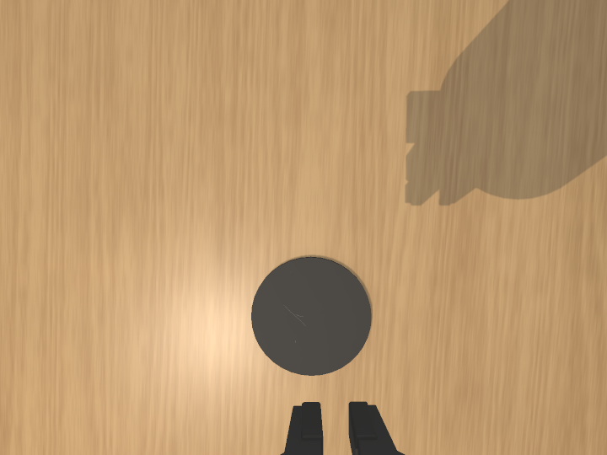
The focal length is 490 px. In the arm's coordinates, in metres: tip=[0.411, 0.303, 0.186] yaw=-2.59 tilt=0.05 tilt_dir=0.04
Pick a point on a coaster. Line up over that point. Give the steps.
Coaster: at (311, 316)
Spot straight below the gripper: (328, 300)
Offset right in the picture ≈ -0.013 m
Offset up in the picture ≈ -0.012 m
Picture right, in the arm's axes = (cos(yaw), sin(yaw)) = (cos(-2.59), sin(-2.59)) = (-0.852, -0.524)
Picture up, in the arm's axes = (-sin(yaw), cos(yaw)) = (0.524, -0.852)
Move = offset right × picture right + offset up × picture up = -0.013 × (-0.852, -0.524) + (-0.012) × (0.524, -0.852) = (0.005, 0.017) m
Target = tip + move = (0.411, 0.303) + (0.005, 0.017) = (0.416, 0.320) m
Length of the move = √(0.005² + 0.017²) = 0.018 m
Lined up to begin with (within 0.02 m)? 0.018 < 0.02, so yes
